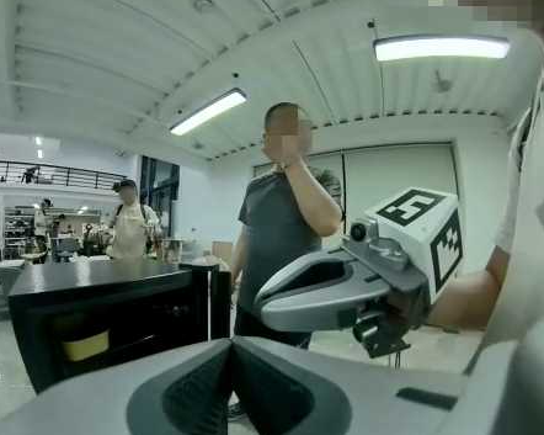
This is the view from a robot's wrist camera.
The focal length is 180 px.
Q: Can you tell how far the yellow container is from the camera (meters)?
A: 0.20
Q: distance from camera to the spot at [232, 222] (meters)?
A: 4.00
Q: Now find how far the spot at [136, 105] is from the spot at [330, 130]. Answer in meters.
A: 3.08
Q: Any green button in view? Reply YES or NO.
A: NO
